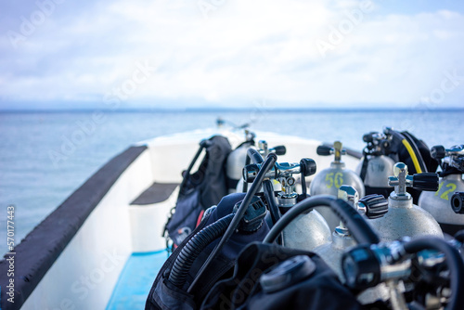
distance from camera to the tank valve located at [410, 181] (metres) = 1.35
depth at the black regulator hose located at [238, 214] (metres) = 1.17
the black regulator hose located at [238, 214] distance from the valve knob located at [374, 205] (metres) = 0.28
